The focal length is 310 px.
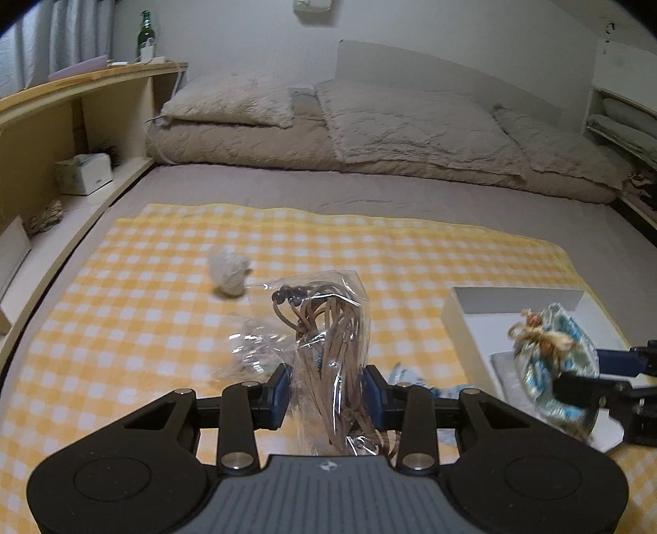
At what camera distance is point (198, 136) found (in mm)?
702

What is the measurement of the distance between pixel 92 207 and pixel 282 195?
43.1 centimetres

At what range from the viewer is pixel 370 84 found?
0.893 meters

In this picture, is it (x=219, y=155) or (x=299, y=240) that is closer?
(x=299, y=240)

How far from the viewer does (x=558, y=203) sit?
875mm

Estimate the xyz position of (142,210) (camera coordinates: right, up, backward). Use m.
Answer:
(-0.376, 0.181, -0.522)

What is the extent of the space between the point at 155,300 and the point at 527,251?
2.386 ft

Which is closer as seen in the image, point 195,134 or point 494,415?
point 494,415

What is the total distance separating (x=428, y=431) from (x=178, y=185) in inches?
29.68

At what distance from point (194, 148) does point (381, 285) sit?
64.6cm

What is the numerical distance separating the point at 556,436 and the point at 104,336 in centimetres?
41.3

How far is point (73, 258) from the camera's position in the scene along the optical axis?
39.3 centimetres

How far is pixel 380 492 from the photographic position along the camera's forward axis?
1.99 inches

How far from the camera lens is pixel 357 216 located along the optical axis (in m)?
0.604

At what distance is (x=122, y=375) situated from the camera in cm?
27.2

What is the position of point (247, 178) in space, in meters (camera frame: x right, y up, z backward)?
(-0.199, 0.301, -0.703)

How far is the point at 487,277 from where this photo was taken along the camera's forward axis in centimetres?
49.8

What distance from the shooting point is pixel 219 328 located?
354mm

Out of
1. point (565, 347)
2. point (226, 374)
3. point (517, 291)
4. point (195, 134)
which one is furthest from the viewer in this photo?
point (195, 134)

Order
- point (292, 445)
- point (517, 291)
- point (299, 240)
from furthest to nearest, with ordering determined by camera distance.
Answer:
point (299, 240), point (517, 291), point (292, 445)

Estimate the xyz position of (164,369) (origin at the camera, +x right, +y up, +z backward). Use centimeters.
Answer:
(-17.7, -7.5, -29.4)

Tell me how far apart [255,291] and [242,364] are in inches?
5.46

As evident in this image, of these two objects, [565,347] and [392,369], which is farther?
[392,369]
